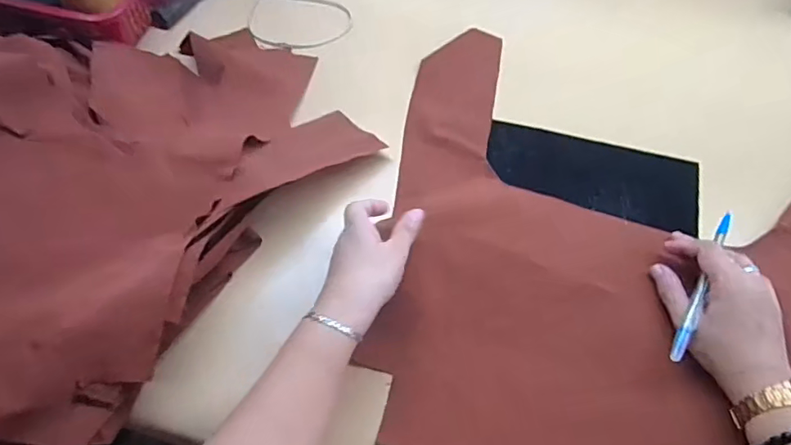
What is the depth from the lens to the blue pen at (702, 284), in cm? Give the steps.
Opposite edges: (732, 214), (673, 362)
True size across the view ≈ 13.5 cm
Size in the image = sqrt((732 - 673)^2 + (362 - 214)^2) = 159 px
Focal length ≈ 520 px
Distance = focal length * true size / size in the image = 520 * 13.5 / 159 = 44.2 cm
